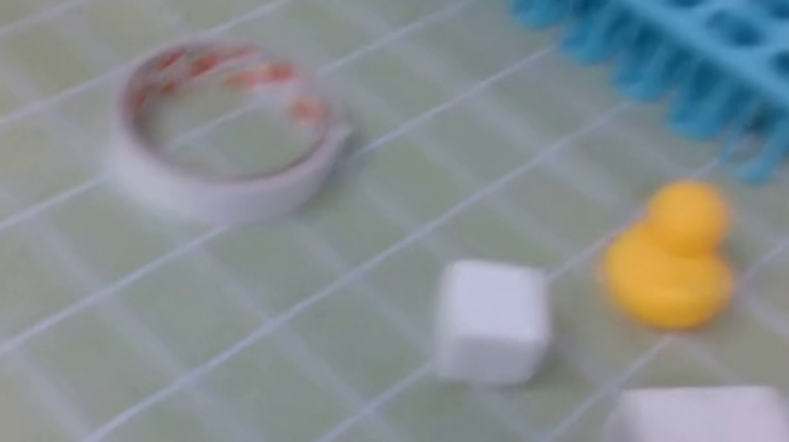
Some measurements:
[INFO] the white cube aperture needed (cm): 4.2
[INFO] the white cube z distance from camera (cm): 40.6
[INFO] d(the yellow rubber duck at (x=671, y=259), the white cube at (x=495, y=324)) (cm): 8.7
[INFO] sensor-to-yellow rubber duck distance (cm): 44.6
